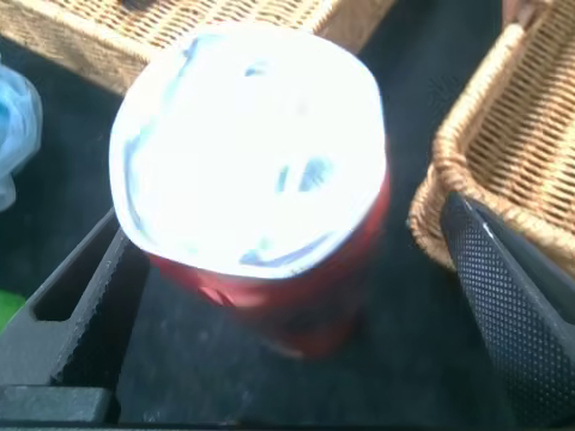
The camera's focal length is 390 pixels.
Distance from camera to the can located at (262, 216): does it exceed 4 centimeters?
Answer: yes
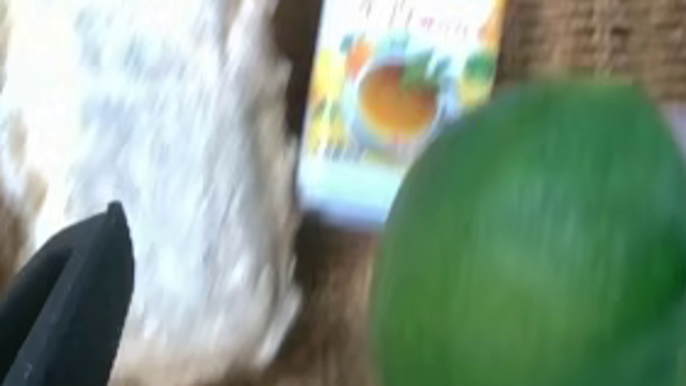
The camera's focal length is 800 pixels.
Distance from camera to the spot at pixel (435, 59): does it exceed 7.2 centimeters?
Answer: yes
